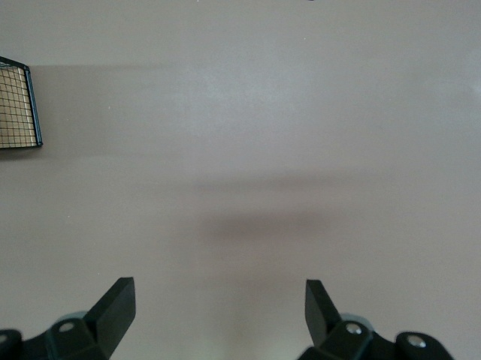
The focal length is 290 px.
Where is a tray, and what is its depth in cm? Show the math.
Pixel: (16, 105)
Opposite edges: (21, 64), (21, 147)
Size in the image = 147 - 64 = 83 px
Real size ≈ 15.7 cm
Distance = focal length × real size / size in the image = 290 × 15.7 / 83 = 54.9 cm
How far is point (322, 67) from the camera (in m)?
0.548
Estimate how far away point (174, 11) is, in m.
0.536
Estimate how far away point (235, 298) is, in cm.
63.5
